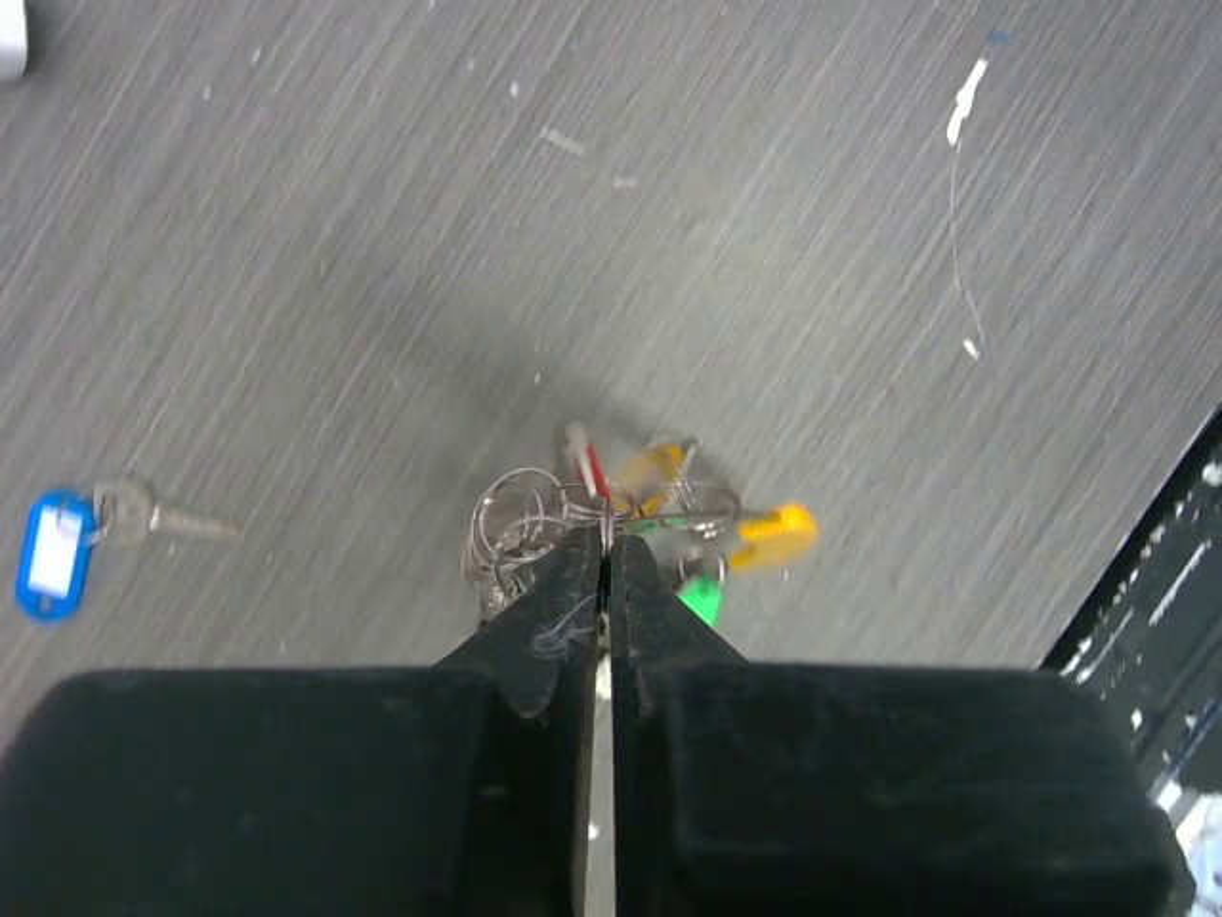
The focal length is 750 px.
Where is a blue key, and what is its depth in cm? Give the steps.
Position in the image: (62, 530)
Edges: (43, 622), (70, 491)
Apparent span = sqrt((70 - 43)^2 + (622 - 491)^2) = 134 px
True span ≈ 5.0 cm
Distance = focal length * true span / apparent span = 750 * 5.0 / 134 = 28.0 cm
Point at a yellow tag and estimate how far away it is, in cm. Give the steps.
Position in the image: (778, 535)
Edges: (728, 557), (814, 521)
Apparent span = sqrt((814 - 728)^2 + (557 - 521)^2) = 93 px
True span ≈ 3.5 cm
Distance = focal length * true span / apparent span = 750 * 3.5 / 93 = 28.2 cm
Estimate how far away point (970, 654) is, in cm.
29.1
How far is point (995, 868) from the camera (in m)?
0.030
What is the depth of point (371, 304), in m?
0.268
